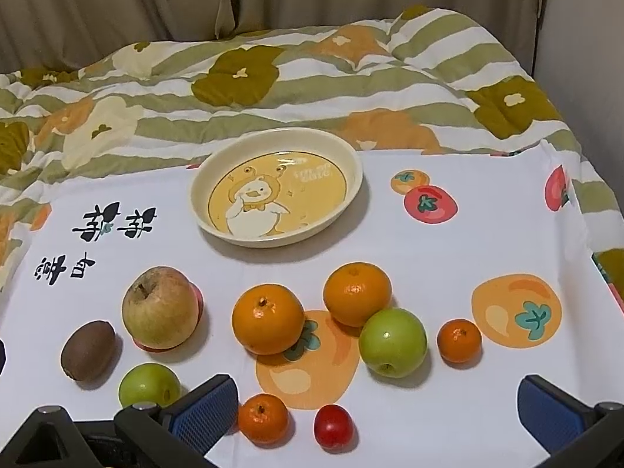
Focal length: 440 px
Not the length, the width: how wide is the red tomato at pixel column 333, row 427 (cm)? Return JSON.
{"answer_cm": 3.0}
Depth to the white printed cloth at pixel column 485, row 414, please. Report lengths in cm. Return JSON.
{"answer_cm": 33.3}
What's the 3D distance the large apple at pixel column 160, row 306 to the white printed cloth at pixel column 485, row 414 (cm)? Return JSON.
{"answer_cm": 28.1}
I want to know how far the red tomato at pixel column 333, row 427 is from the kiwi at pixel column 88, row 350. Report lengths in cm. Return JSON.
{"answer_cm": 23.7}
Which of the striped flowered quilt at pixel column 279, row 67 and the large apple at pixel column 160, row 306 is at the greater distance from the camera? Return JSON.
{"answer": "striped flowered quilt"}
